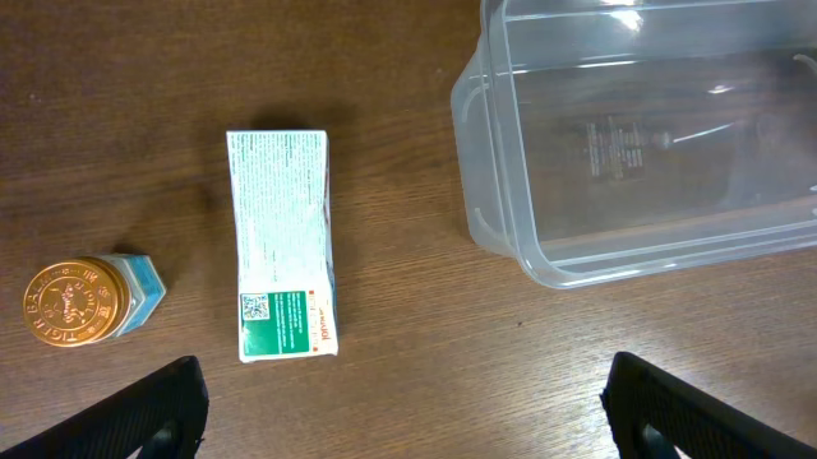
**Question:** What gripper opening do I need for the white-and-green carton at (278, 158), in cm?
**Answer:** About 4.6cm across.

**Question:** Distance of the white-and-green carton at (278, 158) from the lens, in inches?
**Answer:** Estimated at 8.4in.

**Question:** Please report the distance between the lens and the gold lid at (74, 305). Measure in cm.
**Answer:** 17.9cm, roughly.

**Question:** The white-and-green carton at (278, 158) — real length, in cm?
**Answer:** Roughly 11.8cm at its longest.

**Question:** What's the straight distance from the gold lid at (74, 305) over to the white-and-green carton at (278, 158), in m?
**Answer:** ~0.111m

